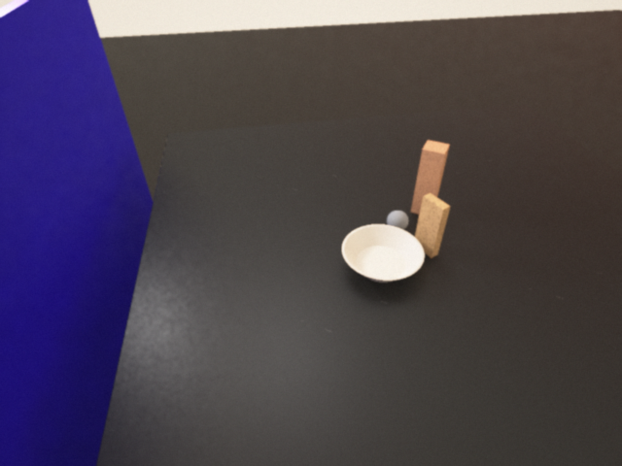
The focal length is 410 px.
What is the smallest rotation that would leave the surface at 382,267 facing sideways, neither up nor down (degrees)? 90
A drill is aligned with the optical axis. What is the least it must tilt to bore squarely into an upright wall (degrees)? 40
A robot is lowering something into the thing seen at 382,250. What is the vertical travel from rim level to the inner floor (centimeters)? 3
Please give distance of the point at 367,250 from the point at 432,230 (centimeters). 12
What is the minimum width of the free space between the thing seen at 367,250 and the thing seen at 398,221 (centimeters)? 2
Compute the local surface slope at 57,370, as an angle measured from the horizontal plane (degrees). 90
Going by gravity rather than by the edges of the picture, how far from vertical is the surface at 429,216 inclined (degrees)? 0
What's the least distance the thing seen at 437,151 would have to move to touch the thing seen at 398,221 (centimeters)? 4
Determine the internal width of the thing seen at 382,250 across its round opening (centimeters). 13
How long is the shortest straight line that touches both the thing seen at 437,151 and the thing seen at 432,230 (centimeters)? 8
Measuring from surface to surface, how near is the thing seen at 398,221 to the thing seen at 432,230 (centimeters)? 3
